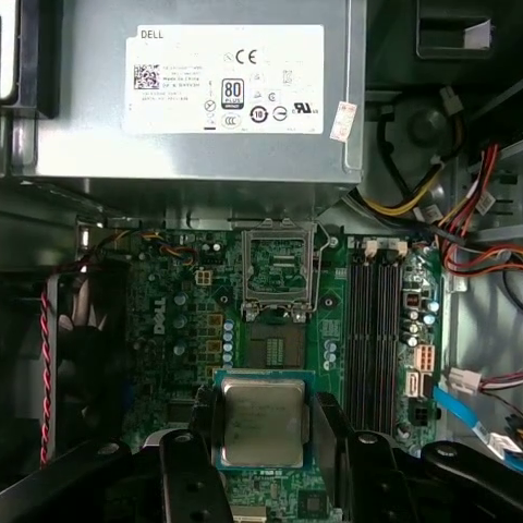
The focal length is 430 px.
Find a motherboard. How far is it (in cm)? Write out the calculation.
Pixel: (254, 320)
Opposite edges: (131, 370), (438, 378)
Apparent size = √((438 - 131)² + (378 - 370)²) = 307 px
Real size ≈ 22.1 cm
Depth = focal length · real size / apparent size = 430 · 22.1 / 307 = 31.0 cm
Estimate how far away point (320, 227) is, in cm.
31.2
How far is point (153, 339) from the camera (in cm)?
31.2
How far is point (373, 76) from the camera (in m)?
0.282
